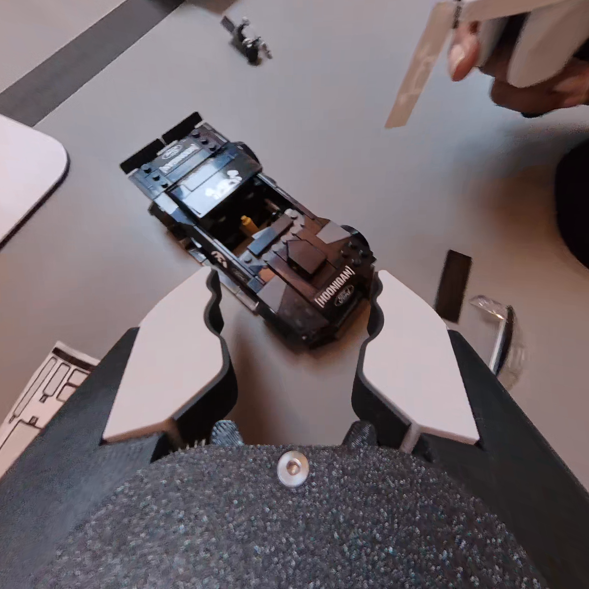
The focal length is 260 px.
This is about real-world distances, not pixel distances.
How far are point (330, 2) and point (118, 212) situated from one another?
30.1 centimetres

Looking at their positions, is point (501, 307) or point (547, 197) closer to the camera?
point (501, 307)

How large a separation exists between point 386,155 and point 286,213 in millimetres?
110

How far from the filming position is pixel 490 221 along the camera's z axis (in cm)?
19.0

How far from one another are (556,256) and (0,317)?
36.9cm

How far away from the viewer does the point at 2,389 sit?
0.15 meters

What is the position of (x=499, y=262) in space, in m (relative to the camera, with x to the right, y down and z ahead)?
(0.145, -0.023, 0.181)

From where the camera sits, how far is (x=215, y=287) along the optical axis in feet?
0.40

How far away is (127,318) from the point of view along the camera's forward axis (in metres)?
0.17

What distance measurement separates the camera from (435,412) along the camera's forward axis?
0.06m

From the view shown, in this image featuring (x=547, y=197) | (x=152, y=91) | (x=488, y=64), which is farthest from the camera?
(x=152, y=91)

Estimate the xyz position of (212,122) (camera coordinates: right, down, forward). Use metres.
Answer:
(-0.067, -0.141, 0.212)

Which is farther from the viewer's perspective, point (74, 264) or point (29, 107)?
point (29, 107)

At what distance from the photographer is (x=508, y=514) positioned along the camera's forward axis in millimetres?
48

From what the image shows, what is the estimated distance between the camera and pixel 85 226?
182 mm

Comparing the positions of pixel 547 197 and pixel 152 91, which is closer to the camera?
pixel 547 197

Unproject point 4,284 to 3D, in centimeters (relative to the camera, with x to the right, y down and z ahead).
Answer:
(-18.3, -0.6, 16.9)

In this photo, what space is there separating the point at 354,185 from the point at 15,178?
0.24 meters

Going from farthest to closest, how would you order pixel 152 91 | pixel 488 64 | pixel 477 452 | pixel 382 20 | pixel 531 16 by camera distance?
pixel 382 20 > pixel 152 91 > pixel 488 64 > pixel 531 16 > pixel 477 452

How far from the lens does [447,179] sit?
20.1 centimetres

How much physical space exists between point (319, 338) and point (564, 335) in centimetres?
16.0

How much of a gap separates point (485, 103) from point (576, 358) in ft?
0.72

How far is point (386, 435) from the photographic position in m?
0.07
